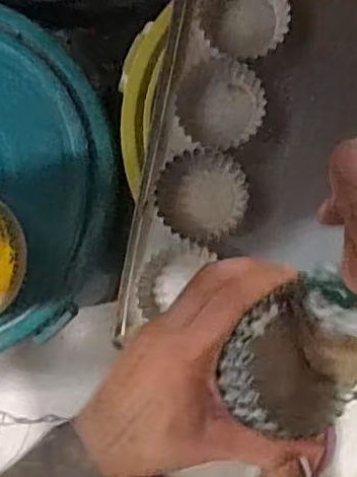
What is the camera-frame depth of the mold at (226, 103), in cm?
65.6
